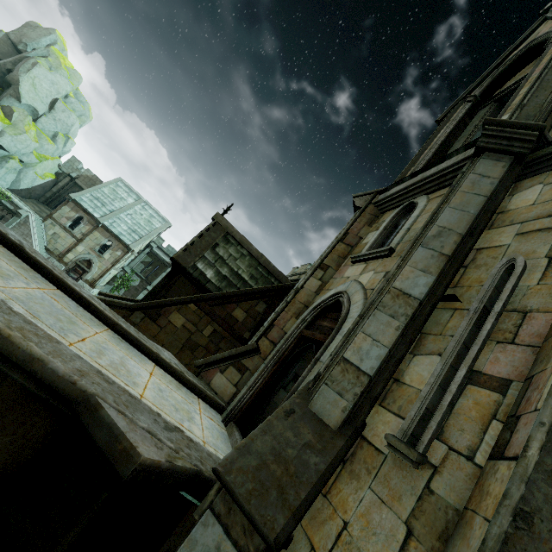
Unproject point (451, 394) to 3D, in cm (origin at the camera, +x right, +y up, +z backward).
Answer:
(205, -138, -322)

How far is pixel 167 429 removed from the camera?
348cm

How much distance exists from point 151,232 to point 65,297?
32.0 meters

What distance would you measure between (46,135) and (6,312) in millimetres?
41733

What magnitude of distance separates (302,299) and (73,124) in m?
41.7

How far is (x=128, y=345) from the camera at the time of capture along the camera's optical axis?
6.11 metres

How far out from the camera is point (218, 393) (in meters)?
7.01

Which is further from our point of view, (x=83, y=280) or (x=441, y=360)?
(x=83, y=280)

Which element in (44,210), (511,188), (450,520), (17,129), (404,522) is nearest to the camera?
(450,520)

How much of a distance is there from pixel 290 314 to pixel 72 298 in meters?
5.08

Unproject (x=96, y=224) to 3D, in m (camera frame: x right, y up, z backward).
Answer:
(-20.56, 5.87, -31.56)

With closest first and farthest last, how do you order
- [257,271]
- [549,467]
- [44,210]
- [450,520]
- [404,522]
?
[549,467]
[450,520]
[404,522]
[257,271]
[44,210]

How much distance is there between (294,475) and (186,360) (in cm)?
858

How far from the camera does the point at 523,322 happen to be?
128 inches

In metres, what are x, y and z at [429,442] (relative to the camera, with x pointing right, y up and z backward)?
(1.69, -1.84, -3.05)

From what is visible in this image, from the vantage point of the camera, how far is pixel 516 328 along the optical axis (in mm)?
3275

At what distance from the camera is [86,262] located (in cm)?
3103

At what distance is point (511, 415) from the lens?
2643 millimetres

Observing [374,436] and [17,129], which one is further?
[17,129]

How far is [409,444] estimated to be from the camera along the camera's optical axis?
321cm

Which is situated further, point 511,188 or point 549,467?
point 511,188

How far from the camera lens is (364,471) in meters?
3.43

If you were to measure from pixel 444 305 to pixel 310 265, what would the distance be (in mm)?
21260
